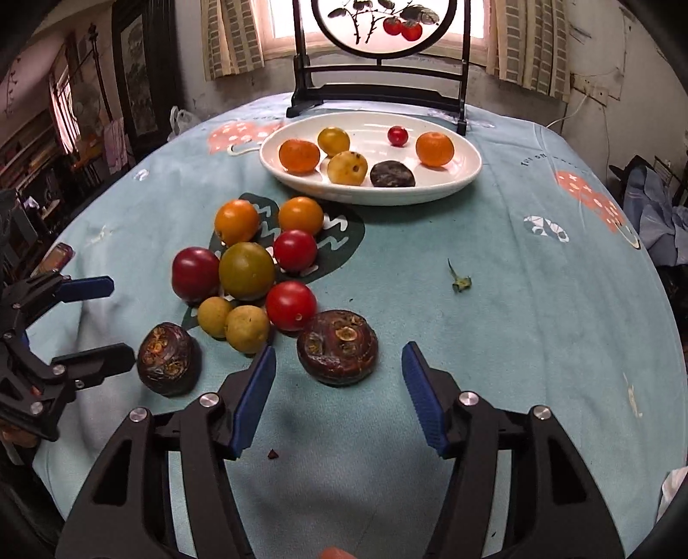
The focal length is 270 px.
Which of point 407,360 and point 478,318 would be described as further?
point 478,318

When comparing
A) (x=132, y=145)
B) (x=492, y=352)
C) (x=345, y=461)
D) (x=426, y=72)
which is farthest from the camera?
(x=132, y=145)

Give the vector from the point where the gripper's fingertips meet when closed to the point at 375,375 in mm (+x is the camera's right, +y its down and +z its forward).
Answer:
(17, 14, 5)

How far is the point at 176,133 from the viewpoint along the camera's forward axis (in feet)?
3.138

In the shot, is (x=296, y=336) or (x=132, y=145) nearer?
(x=296, y=336)

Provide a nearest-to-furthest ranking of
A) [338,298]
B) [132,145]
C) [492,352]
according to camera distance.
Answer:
1. [492,352]
2. [338,298]
3. [132,145]

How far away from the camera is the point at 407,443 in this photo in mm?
108

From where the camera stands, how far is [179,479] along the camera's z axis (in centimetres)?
9.4

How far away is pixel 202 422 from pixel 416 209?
22.8 cm

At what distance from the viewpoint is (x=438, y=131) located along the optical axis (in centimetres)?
31.6

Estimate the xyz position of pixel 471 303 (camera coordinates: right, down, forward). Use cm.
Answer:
(8.5, 1.5, 15.7)

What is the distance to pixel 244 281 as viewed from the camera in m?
0.154

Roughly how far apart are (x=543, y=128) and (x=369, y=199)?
63.4 cm

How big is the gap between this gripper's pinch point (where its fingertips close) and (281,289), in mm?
51

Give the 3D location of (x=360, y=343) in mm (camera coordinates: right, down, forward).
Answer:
(10, 31, 130)

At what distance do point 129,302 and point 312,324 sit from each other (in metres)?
0.176

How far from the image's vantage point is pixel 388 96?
43.9cm

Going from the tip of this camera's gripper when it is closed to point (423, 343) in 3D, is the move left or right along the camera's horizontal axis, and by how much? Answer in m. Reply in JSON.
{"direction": "right", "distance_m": 0.046}

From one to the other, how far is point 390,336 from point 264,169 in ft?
0.842

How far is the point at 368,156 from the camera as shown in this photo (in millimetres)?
300

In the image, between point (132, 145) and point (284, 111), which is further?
point (132, 145)

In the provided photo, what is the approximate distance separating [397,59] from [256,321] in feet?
3.836

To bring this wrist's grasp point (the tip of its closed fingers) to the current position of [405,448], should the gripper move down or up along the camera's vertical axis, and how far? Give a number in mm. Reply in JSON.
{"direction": "down", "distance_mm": 44}

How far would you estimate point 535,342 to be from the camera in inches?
5.17

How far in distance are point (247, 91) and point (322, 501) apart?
1559 millimetres

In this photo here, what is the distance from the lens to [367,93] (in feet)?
1.470

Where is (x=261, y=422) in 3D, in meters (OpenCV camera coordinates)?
(-0.042, 0.074, 0.120)
